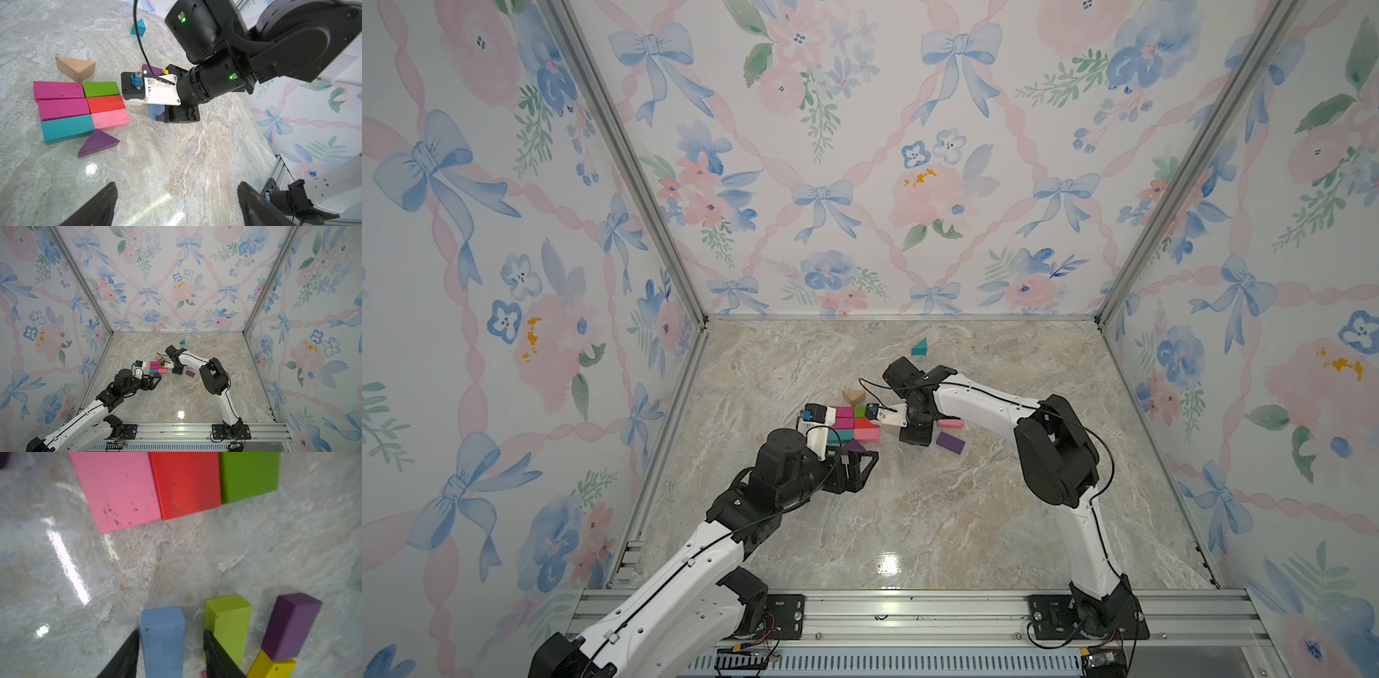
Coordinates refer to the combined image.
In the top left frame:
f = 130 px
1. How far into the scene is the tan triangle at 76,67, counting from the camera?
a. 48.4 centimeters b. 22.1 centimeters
b. 22.1 centimeters
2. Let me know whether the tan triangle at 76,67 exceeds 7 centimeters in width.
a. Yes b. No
b. No
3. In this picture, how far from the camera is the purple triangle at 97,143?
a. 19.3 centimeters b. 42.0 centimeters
a. 19.3 centimeters
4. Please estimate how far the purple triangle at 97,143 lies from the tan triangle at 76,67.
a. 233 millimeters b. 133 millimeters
b. 133 millimeters
